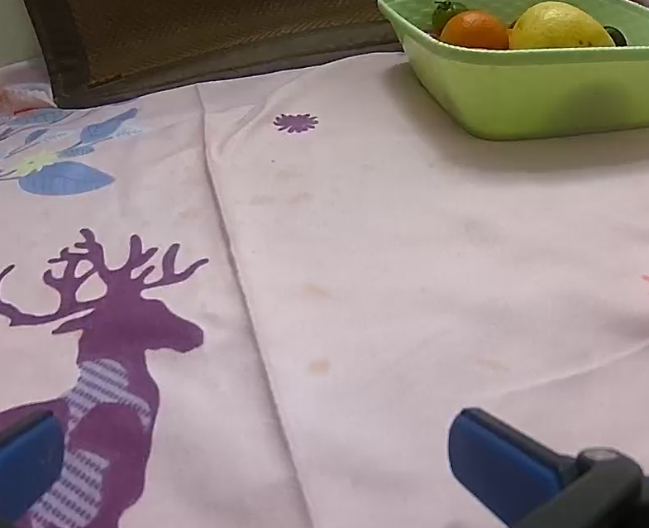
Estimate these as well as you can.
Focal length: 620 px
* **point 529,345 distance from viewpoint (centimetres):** 20
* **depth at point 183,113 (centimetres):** 39
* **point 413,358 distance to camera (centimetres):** 20
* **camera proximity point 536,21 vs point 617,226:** point 617,226
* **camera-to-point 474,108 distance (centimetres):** 31
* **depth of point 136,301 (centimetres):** 24
